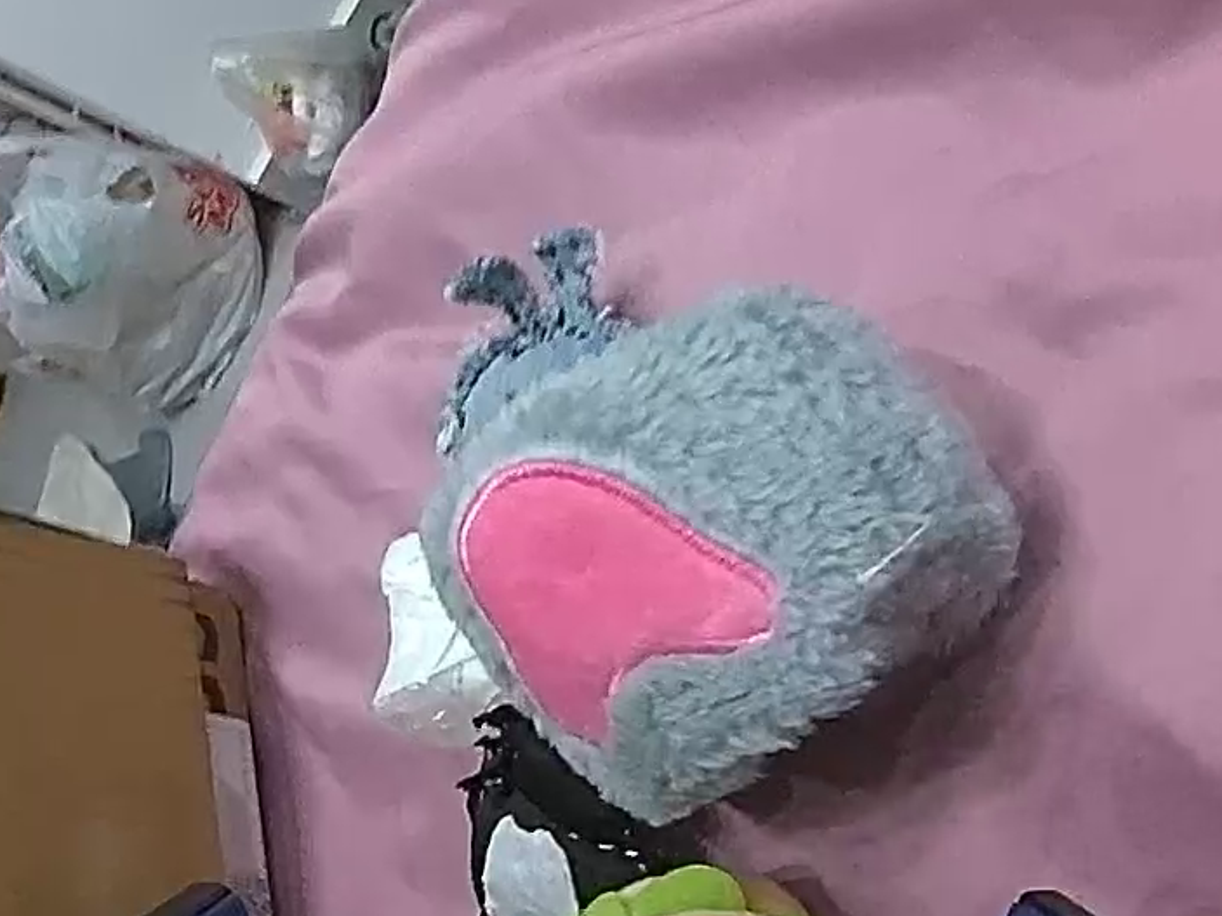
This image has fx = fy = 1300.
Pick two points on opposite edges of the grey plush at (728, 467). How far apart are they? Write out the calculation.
True size ~ 7.9 cm
Edge pixels: (473, 643), (897, 351)
Apparent size = sqrt((897 - 473)**2 + (643 - 351)**2) = 515 px
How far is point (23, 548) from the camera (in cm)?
30.3
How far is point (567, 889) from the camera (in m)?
0.231
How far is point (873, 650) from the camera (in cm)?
17.0
